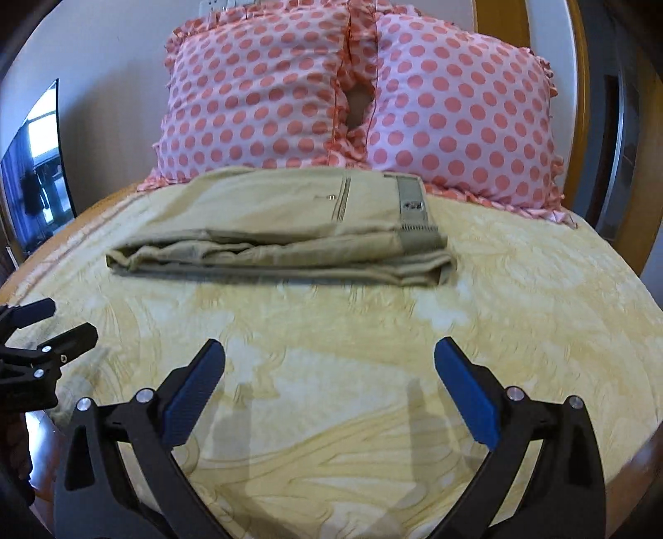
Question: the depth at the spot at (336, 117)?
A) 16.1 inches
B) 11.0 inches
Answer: A

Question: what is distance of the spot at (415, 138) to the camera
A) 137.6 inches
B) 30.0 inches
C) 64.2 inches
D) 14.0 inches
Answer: D

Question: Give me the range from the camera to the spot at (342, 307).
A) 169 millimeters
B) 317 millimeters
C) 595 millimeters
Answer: A

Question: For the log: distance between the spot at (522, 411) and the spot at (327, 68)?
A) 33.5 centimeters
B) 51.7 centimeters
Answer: B

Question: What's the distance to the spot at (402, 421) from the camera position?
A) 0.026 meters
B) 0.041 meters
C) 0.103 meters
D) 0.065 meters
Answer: C

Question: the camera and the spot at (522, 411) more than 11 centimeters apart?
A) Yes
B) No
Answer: B

